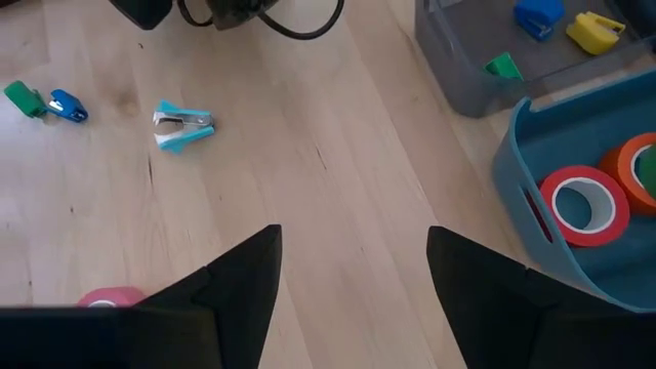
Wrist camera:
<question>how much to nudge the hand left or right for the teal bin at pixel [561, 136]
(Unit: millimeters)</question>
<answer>right: 192</answer>
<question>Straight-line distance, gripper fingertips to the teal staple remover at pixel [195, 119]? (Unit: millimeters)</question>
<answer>268</answer>
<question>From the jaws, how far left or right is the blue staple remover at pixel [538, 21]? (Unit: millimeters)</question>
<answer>right: 181</answer>
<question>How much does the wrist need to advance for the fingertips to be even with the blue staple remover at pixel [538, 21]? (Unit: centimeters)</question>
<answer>23.5</answer>
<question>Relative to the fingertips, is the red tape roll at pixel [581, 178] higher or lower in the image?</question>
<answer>higher</answer>
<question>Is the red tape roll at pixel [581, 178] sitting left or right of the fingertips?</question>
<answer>right</answer>
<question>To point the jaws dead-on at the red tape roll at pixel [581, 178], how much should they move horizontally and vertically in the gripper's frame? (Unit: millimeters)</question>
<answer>right: 185 / down: 30</answer>
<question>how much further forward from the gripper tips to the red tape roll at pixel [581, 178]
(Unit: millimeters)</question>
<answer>143</answer>
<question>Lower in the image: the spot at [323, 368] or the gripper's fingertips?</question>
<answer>the spot at [323, 368]</answer>
